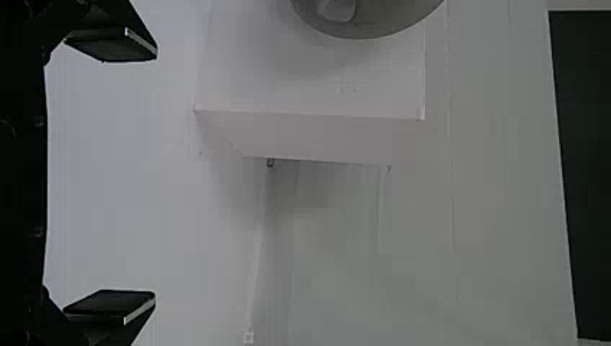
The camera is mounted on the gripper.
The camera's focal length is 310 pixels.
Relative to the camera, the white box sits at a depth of 21.4 in.
